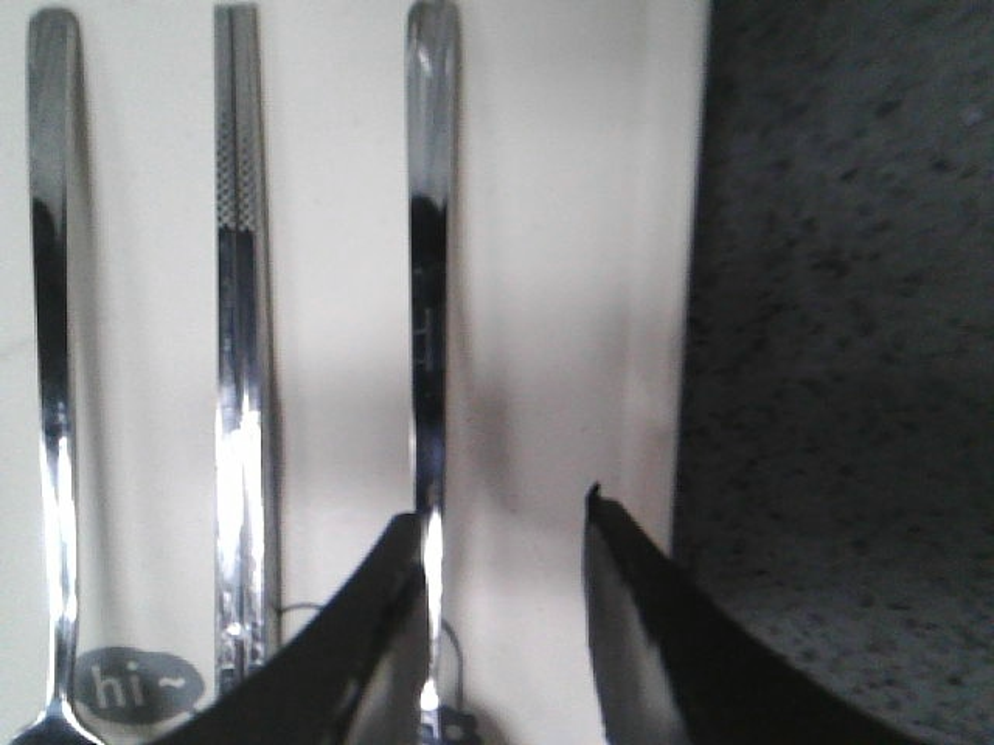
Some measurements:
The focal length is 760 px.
the spoon at (53,31) camera distance (inches) = 5.9
TCP lateral offset to the spoon at (53,31) (inches) = left 3.5
vertical aim offset for the spoon at (53,31), gripper frame (inches) = up 3.0
